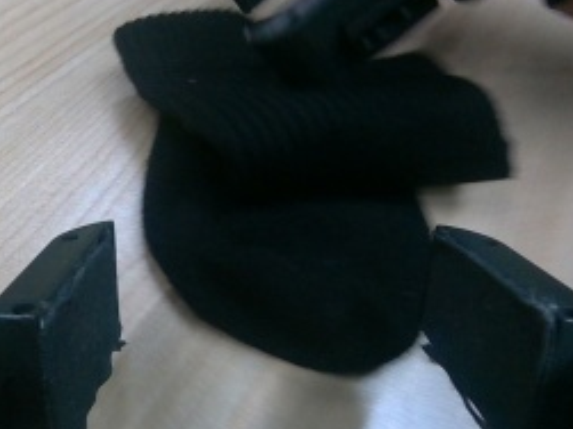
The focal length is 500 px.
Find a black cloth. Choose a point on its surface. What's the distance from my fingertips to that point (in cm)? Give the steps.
Where the fingertips would meet: at (268, 275), depth ≈ 11.4 cm
Black cloth: at (291, 167), depth ≈ 12.8 cm
Forward = object depth − fingertip depth = 12.8 − 11.4 = 1.4 cm
Right of the fingertips ≈ 0.7 cm
Down from the fingertips ≈ -2.7 cm
Total distance = √(forward² + right² + down²) = √(1.4² + 0.7² + (-2.7)²) = 3.1 cm
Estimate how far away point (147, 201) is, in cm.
12.9
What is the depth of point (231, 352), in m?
0.113
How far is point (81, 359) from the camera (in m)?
0.078
